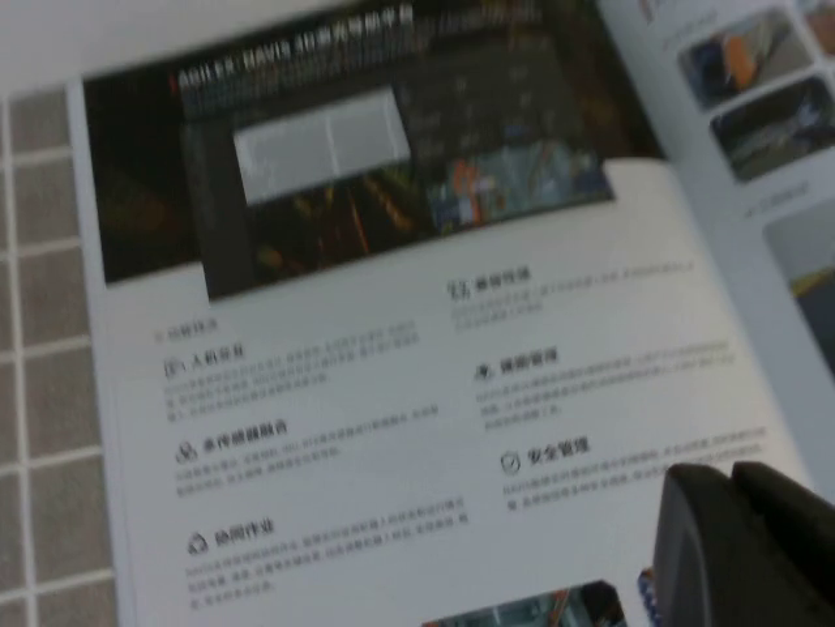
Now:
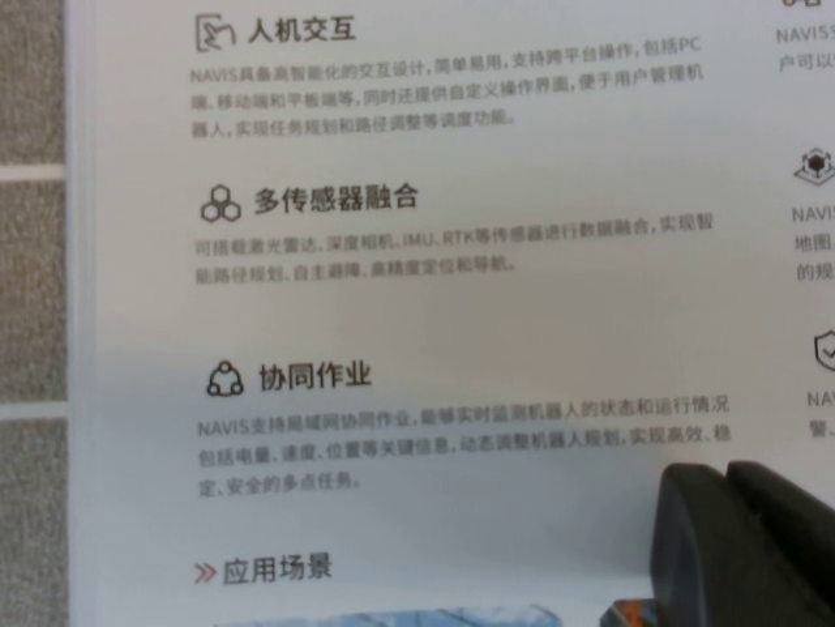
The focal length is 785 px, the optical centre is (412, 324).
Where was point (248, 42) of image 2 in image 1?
[191, 368]
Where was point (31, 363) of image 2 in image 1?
[91, 553]
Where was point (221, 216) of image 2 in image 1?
[186, 458]
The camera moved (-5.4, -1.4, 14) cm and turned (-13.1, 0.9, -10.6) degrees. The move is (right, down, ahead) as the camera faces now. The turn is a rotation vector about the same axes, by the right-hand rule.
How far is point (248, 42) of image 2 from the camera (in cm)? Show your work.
In image 1: (191, 368)
Lens distortion: small
Corrected for the turn = (191, 368) rotated by (13.1, -0.9, 10.6) degrees = (186, 144)
Parallax in y = 144 - 42 = 102 px
Pixels from centre = 144 - 324 = -180 px
Depth = (focal length × move down - pixels from centre × move ahead) / parallax = (785 × (-1.4) - (-180) × 14) / 102 = (-1099 - (-2520)) / 102 = 1421 / 102 = 13.9 cm
